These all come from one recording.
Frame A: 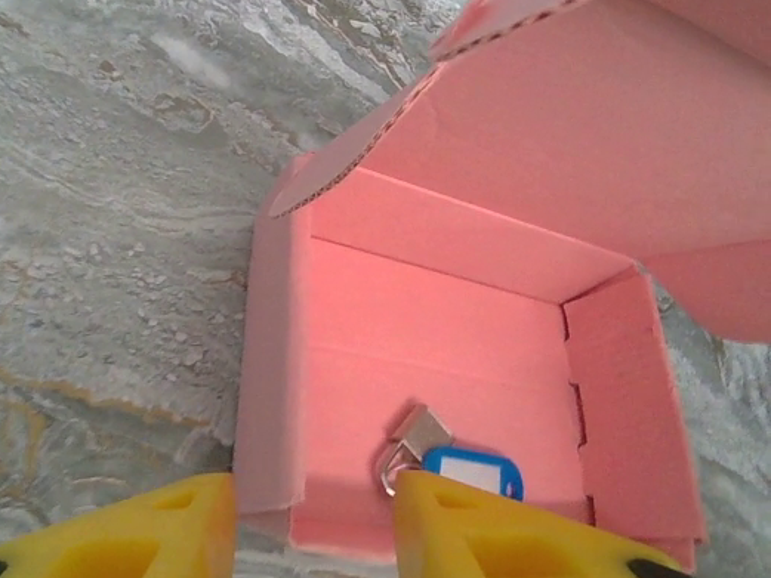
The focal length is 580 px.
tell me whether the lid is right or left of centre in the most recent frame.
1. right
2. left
1.
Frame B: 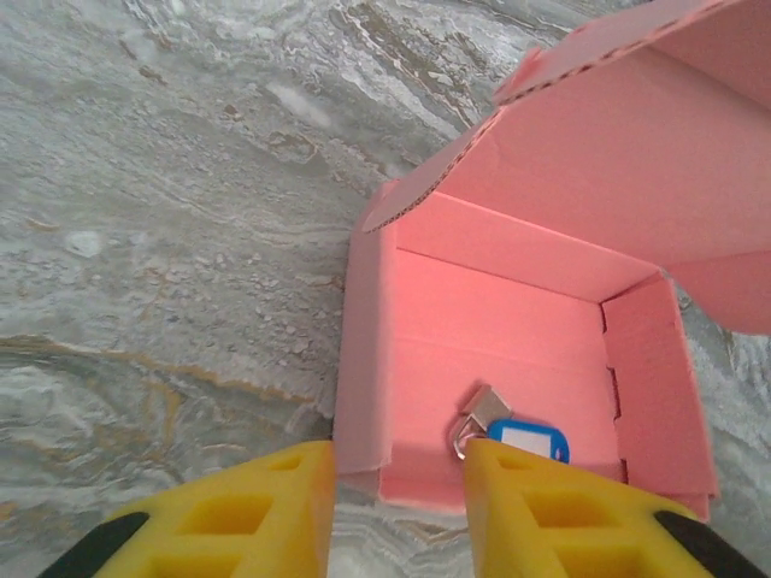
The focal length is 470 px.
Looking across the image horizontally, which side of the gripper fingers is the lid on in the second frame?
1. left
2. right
2.
